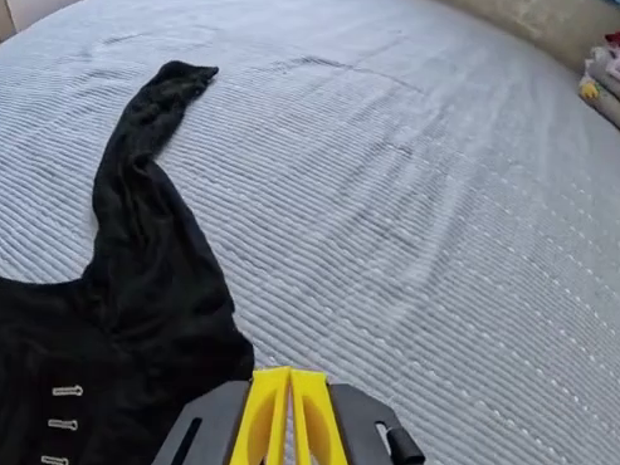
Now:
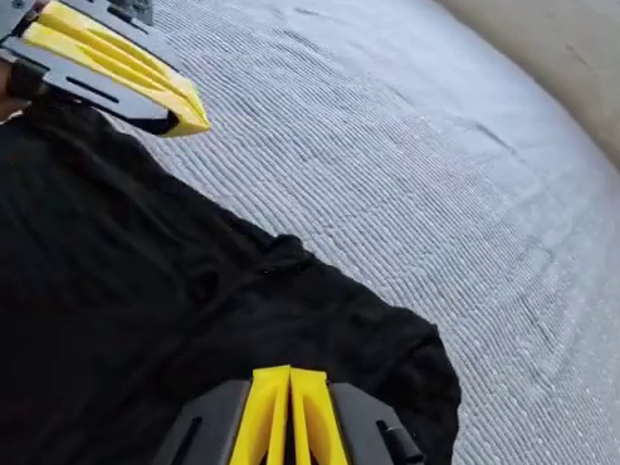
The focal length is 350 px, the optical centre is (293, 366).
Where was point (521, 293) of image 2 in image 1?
[361, 209]
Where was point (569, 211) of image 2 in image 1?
[437, 96]
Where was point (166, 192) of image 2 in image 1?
out of view
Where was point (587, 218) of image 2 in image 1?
[468, 94]
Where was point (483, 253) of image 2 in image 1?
[301, 189]
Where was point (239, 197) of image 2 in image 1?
[41, 264]
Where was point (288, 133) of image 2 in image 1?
[81, 180]
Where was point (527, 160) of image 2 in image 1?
[373, 67]
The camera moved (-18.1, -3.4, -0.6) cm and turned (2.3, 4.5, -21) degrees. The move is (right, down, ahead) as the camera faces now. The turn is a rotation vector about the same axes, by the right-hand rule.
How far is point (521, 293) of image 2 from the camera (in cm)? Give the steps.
Match in image 1: (361, 209)
Lens distortion: too large to triangulate
Estimated depth: about 37.3 cm
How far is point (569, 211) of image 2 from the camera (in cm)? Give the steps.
Match in image 1: (437, 96)
Lens distortion: too large to triangulate
Estimated depth: about 52.8 cm
